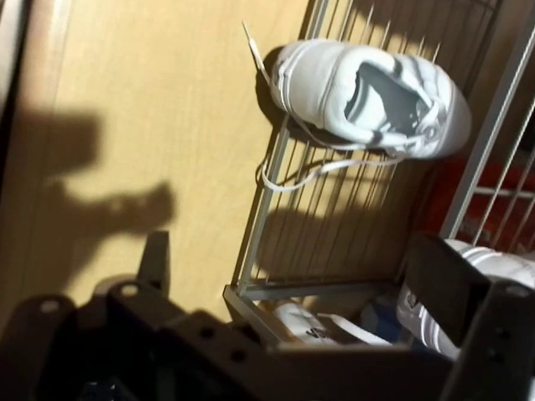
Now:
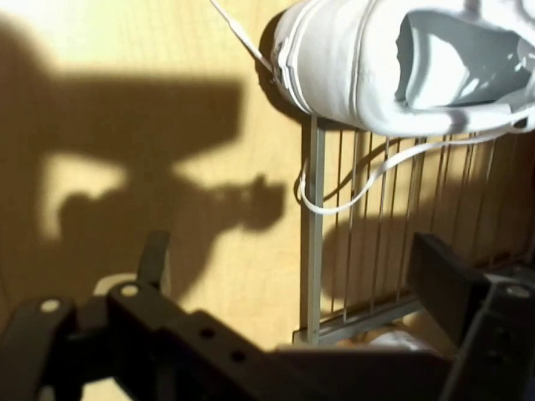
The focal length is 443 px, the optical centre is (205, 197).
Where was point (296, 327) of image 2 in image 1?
[228, 282]
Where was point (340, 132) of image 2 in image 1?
[295, 141]
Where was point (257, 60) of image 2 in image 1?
[259, 70]
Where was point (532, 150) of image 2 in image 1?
[410, 200]
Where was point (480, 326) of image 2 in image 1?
on the gripper
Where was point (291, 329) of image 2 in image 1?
[225, 282]
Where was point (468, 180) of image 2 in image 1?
[368, 207]
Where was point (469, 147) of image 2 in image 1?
[373, 182]
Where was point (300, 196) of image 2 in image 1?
[259, 176]
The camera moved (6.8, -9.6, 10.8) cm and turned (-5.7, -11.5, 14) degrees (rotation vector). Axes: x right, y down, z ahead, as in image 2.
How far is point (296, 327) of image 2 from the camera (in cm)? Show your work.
Same point in image 1: (228, 282)
Lens distortion: small
With the camera's turn undone = (228, 282) rotated by (5.7, 11.5, -14) degrees = (333, 220)
Shift in y = 220 - 327 = -107 px
Pixels from centre = 220 - 197 = 23 px
Depth = (focal length · move down - pixels from centre · move ahead) / shift = (443 · (-9.6) - 23 · 10.8) / (-107) = (-4252.8 - 248.4) / (-107) = -4501.2 / (-107) = 42.1 cm
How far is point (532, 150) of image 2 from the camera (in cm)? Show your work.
Same point in image 1: (410, 200)
Lens distortion: small
With the camera's turn undone = (410, 200) rotated by (5.7, 11.5, -14) degrees = (521, 85)
Shift in y = 85 - 150 = -65 px
Pixels from centre = 85 - 197 = -112 px
Depth = (focal length · move down - pixels from centre · move ahead) / shift = (443 · (-9.6) - (-112) · 10.8) / (-65) = (-4252.8 - (-1209.6)) / (-65) = -3043.2 / (-65) = 46.8 cm
